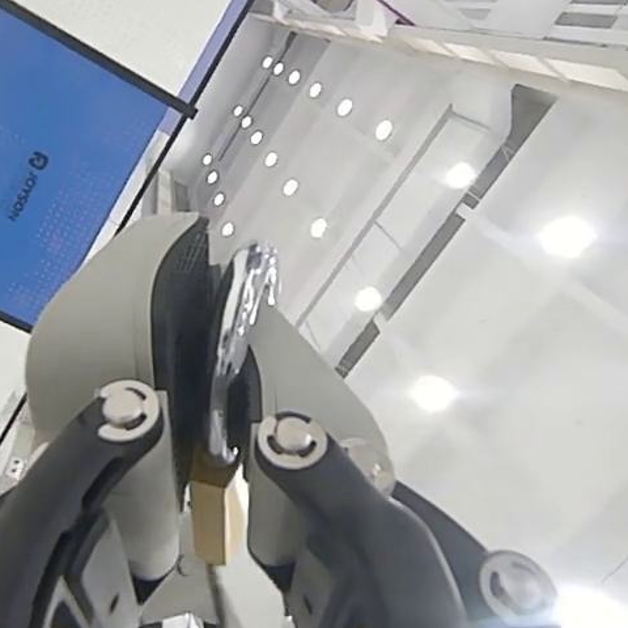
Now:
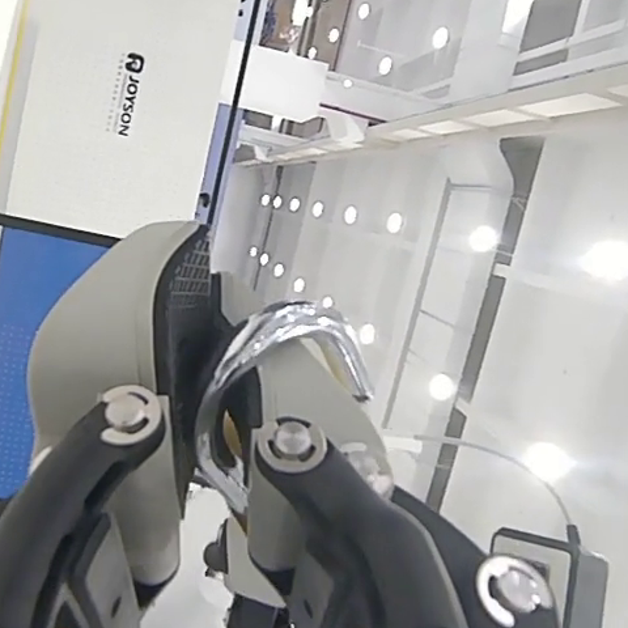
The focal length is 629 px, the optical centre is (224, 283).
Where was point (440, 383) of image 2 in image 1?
[367, 295]
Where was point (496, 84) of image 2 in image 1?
[535, 26]
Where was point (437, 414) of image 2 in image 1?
[354, 322]
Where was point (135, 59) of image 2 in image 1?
out of view
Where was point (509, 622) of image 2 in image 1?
on the gripper
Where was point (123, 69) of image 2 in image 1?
out of view
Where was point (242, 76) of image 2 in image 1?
out of view
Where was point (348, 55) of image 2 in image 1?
out of view
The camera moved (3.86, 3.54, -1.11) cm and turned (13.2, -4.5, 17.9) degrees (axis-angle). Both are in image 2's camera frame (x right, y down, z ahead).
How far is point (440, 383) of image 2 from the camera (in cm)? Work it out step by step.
Same point in image 1: (367, 295)
Lens distortion: small
With the camera's turn undone = (367, 295) rotated by (-13.2, 4.5, -17.9) degrees = (443, 387)
Disparity in y = 387 - 383 = 4 px, too small to triangulate
Depth ≈ 623.4 cm
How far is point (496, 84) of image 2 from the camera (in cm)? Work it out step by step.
Same point in image 1: (535, 26)
Lens distortion: too large to triangulate
Depth ≈ 573.0 cm
